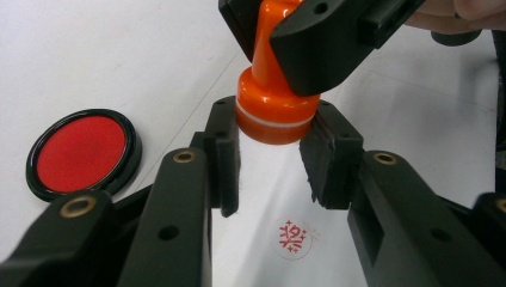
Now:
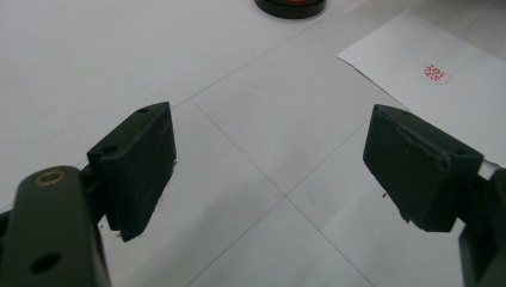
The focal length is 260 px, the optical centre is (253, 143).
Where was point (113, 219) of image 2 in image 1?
on the gripper
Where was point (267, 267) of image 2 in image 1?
out of view
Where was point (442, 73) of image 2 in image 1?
[303, 230]
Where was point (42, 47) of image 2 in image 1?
out of view
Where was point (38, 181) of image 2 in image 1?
on the gripper
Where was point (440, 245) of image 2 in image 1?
out of view
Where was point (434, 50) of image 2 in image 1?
[290, 187]
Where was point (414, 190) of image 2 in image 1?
on the gripper
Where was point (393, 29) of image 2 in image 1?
hidden
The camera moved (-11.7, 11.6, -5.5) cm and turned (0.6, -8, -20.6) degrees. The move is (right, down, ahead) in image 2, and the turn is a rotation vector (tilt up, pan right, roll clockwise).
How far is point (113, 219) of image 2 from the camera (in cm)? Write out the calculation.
Match in image 1: it moves with the camera, so can't triangulate
Depth ≈ 7.3 cm
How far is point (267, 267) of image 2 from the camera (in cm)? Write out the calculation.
Match in image 1: out of view, so can't triangulate
Depth ≈ 12.4 cm
